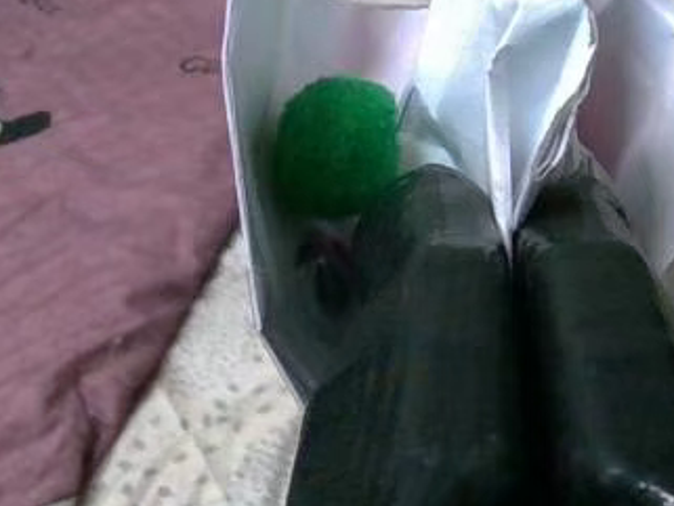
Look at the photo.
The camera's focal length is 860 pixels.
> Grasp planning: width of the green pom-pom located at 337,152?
1.4 centimetres
